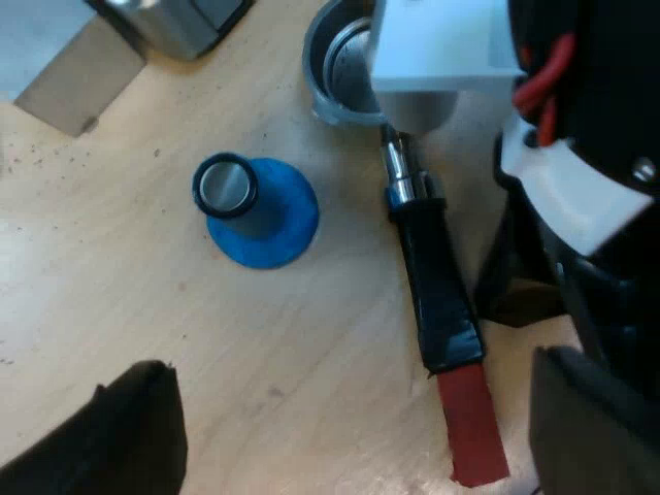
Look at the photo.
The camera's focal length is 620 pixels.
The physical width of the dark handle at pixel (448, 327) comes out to 0.8 inches.
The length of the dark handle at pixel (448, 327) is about 2.7 inches.
